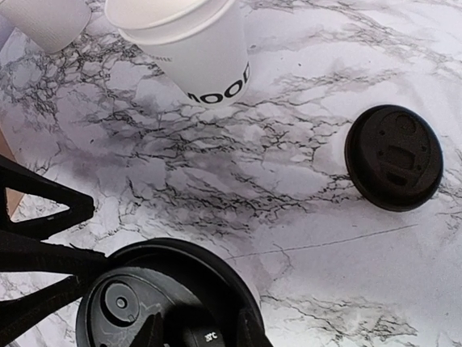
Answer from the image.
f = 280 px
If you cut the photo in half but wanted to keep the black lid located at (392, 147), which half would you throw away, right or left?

left

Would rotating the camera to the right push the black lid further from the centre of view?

no

